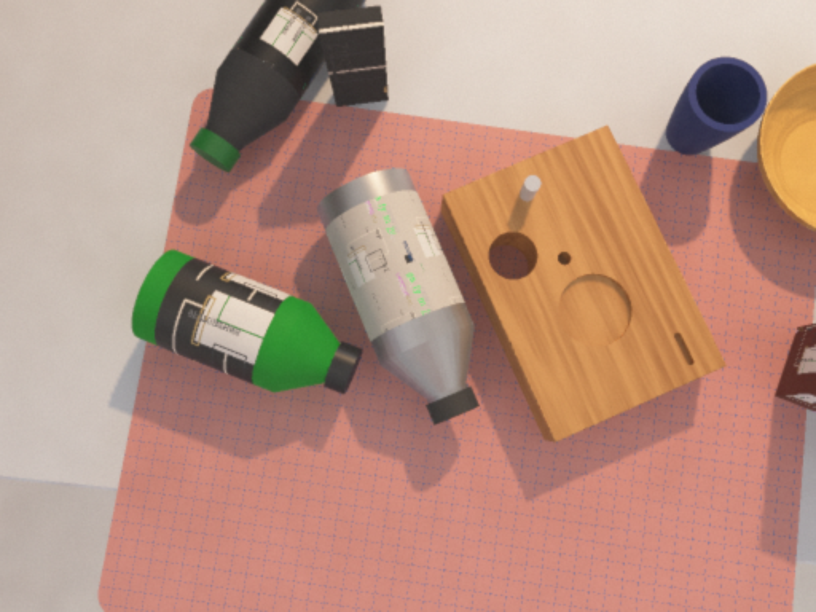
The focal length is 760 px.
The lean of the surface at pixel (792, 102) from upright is 48°.
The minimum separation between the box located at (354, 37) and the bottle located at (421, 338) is 2.5 in.
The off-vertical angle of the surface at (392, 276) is 81°.
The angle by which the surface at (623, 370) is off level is 0°.
